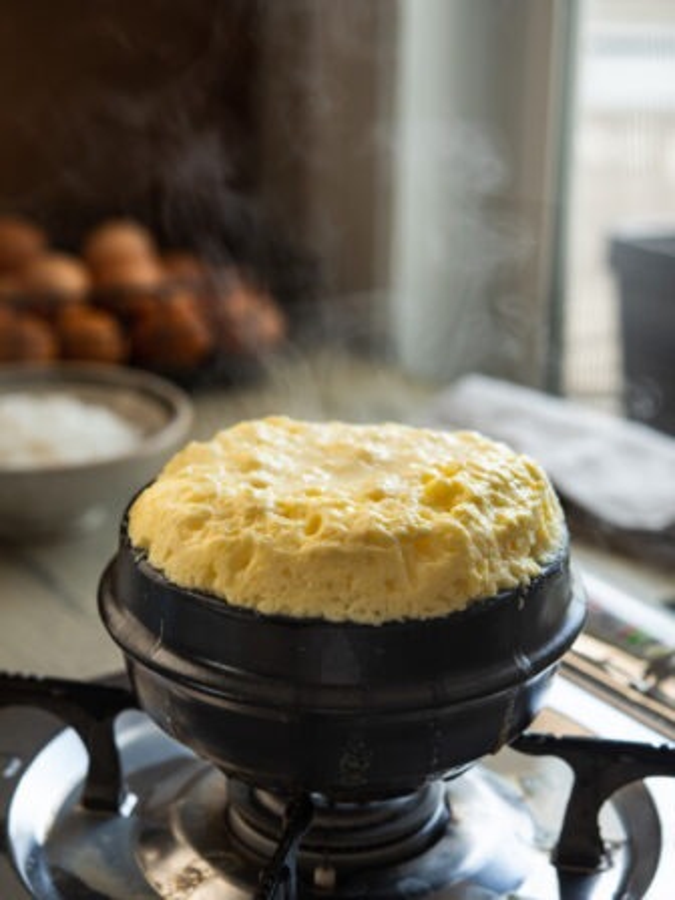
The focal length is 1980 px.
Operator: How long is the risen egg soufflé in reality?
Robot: 13.7 centimeters
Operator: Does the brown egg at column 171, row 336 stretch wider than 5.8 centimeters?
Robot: no
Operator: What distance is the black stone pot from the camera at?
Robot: 60.2 centimeters
